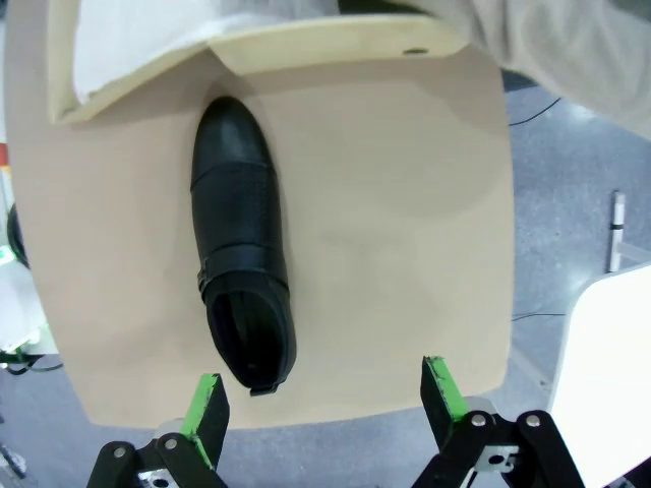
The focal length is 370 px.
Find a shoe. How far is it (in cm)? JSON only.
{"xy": [242, 239], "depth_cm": 29.2}
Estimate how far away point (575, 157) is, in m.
1.25
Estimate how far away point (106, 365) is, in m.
0.41
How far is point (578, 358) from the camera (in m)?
0.44
